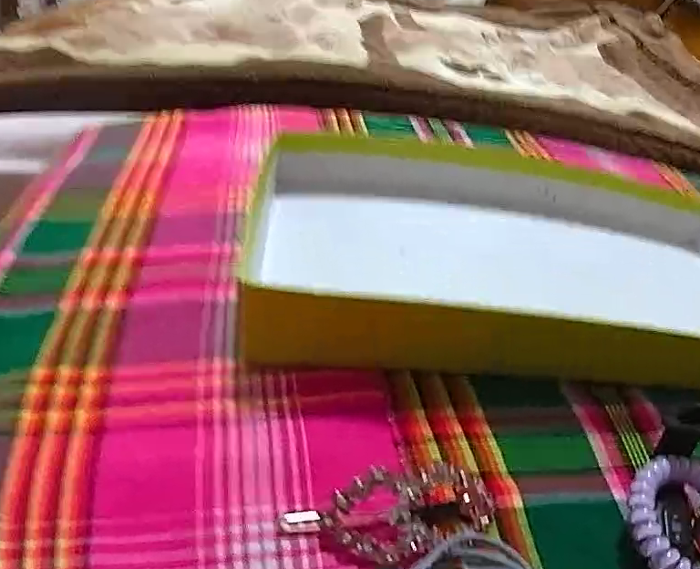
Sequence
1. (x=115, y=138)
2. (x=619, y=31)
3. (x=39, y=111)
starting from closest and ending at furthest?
(x=115, y=138)
(x=39, y=111)
(x=619, y=31)

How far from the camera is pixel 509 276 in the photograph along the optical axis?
0.254 meters

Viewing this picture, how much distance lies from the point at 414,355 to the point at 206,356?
73 millimetres

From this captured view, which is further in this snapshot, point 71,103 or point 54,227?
point 71,103

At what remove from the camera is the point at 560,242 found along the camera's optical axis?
29.2 cm

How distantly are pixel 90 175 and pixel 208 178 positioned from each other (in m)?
0.075

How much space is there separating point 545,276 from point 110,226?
0.213 meters

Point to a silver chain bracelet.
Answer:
(407, 507)

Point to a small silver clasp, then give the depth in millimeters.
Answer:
(302,520), 142 millimeters

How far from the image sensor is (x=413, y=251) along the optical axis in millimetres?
261

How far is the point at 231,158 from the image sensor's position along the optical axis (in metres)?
0.334

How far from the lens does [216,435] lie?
0.542 ft

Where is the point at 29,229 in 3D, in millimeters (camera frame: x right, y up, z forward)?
(-164, 38, 256)

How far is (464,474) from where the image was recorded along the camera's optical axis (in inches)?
6.18

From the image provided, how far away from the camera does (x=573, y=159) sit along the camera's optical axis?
0.413m

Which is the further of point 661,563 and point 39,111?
point 39,111

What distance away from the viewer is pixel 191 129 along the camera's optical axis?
1.217ft

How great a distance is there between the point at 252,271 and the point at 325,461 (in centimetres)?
7.3

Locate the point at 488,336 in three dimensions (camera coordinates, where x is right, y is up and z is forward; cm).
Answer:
(4.7, -1.7, 18.6)
